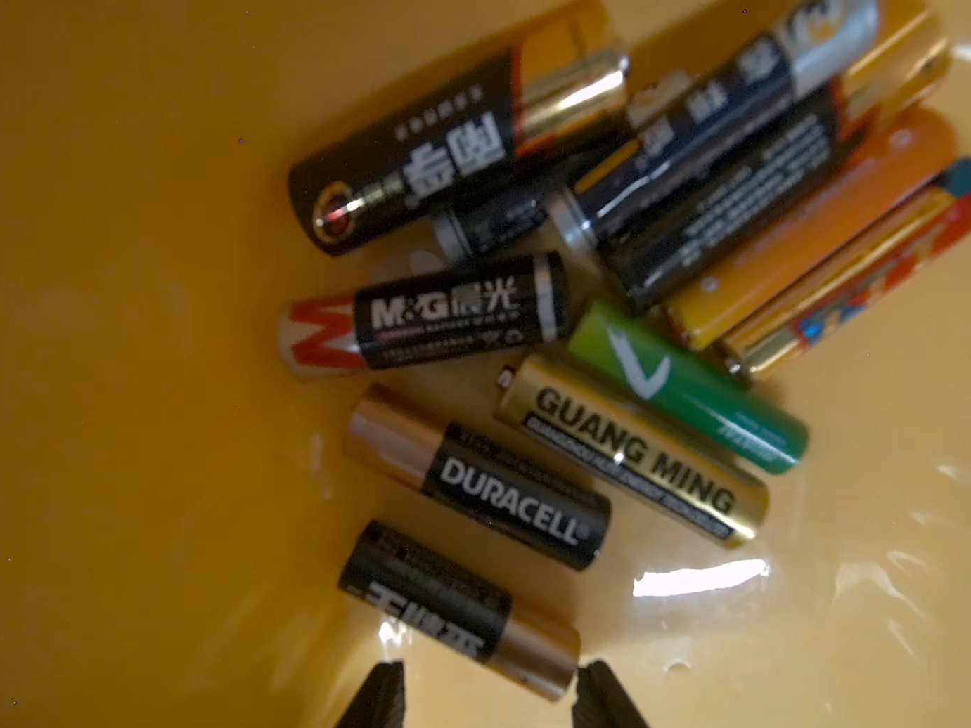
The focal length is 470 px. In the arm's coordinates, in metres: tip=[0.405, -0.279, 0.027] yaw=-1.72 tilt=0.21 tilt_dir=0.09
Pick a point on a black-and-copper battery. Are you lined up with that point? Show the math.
Black-and-copper battery: pixel (460, 609)
Going straight down, the gripper lands at: (493, 681)
Error right in the picture ≈ -0.007 m
Error up in the picture ≈ 0.017 m
Picture right, in the arm's axes = (cos(yaw), sin(yaw)) = (cos(-1.72), sin(-1.72)) = (-0.149, -0.989)
Picture up, in the arm's axes = (-sin(yaw), cos(yaw)) = (0.989, -0.149)
Move = error right × picture right + error up × picture up = -0.007 × (-0.149, -0.989) + 0.017 × (0.989, -0.149) = (0.018, 0.004) m
New position = tip + move = (0.405, -0.279) + (0.018, 0.004) = (0.423, -0.275) m
Length of the move = √(0.018² + 0.004²) = 0.018 m
Lined up (within 0.02 m)? 0.018 < 0.02, so yes
